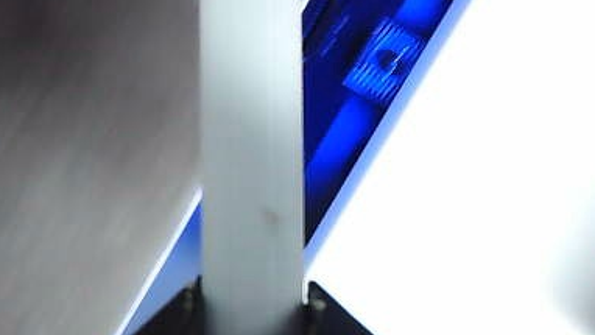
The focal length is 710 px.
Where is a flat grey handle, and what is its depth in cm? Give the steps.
Location: (251, 100)
Endpoints: (203, 162), (303, 161)
Apparent span = sqrt((303 - 203)^2 + (162 - 161)^2) = 100 px
True span ≈ 1.6 cm
Distance = focal length * true span / apparent span = 710 * 1.6 / 100 = 11.4 cm
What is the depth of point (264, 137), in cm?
11.5
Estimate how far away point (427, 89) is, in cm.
25.6
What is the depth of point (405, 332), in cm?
26.4
